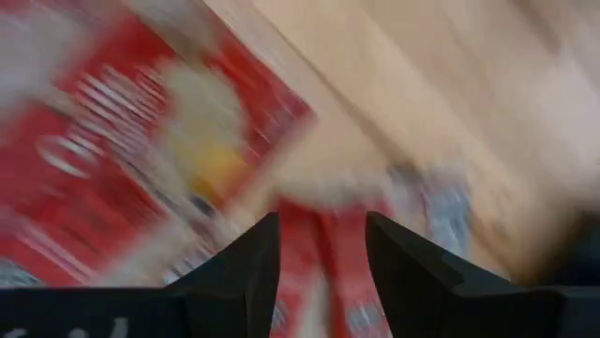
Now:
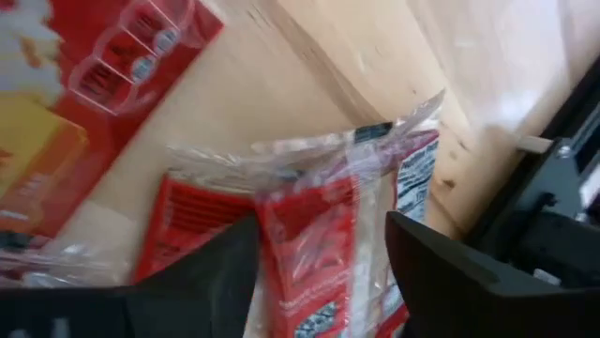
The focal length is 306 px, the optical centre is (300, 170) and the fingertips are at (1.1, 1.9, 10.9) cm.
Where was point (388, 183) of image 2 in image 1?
[421, 215]
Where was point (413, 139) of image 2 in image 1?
[439, 180]
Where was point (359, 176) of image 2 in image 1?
[396, 207]
